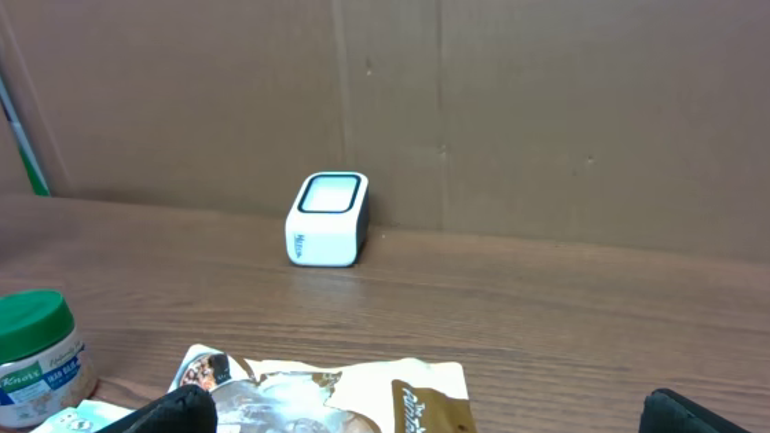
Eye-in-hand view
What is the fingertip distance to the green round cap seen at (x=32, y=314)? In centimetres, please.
36.7
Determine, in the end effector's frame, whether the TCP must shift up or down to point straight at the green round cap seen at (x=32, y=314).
down
